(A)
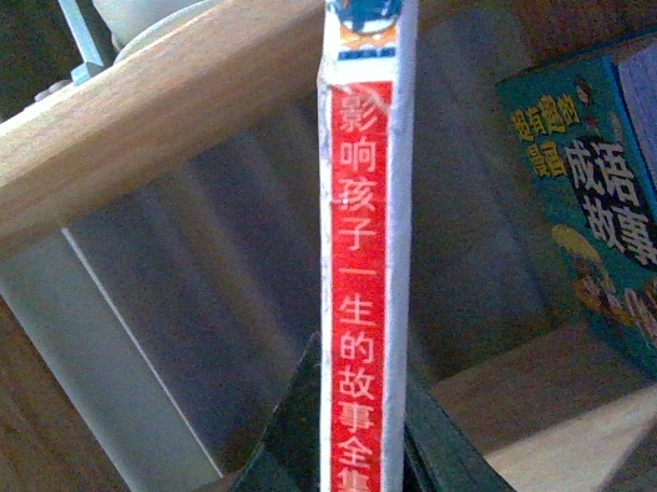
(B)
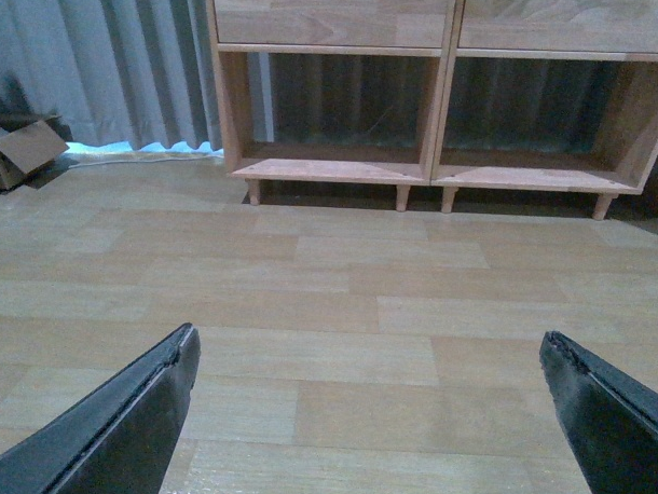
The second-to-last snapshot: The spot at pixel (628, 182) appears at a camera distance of twelve inches.
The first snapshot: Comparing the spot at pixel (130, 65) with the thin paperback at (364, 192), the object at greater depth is the spot at pixel (130, 65).
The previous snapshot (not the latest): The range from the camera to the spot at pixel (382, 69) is two inches.
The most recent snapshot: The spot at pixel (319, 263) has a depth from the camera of forty-one inches.
